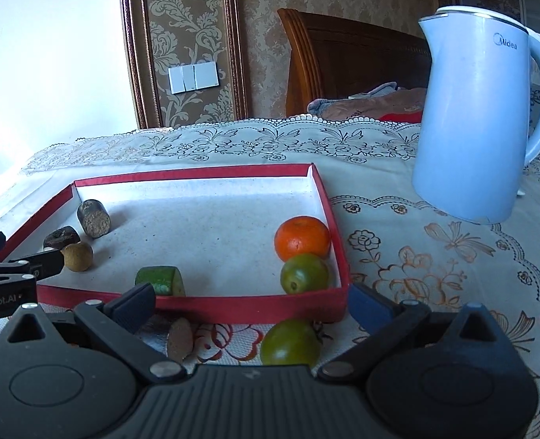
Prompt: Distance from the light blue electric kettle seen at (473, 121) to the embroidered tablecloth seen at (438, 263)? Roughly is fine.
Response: 15 cm

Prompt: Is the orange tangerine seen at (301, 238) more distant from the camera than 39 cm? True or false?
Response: false

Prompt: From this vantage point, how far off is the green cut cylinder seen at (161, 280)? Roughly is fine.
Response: 18 cm

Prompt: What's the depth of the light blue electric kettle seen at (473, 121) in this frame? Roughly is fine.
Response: 24 cm

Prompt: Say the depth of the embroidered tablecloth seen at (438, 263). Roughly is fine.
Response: 22 cm

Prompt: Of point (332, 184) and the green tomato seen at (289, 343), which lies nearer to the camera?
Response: the green tomato seen at (289, 343)

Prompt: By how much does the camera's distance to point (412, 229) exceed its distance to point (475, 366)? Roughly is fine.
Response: 22 cm

